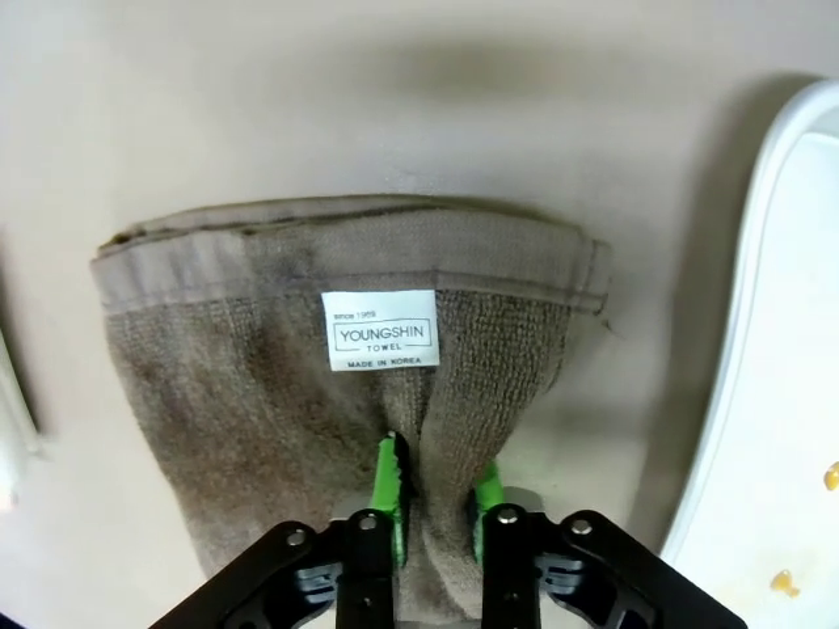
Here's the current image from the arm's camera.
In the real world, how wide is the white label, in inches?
0.8
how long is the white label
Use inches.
1.2
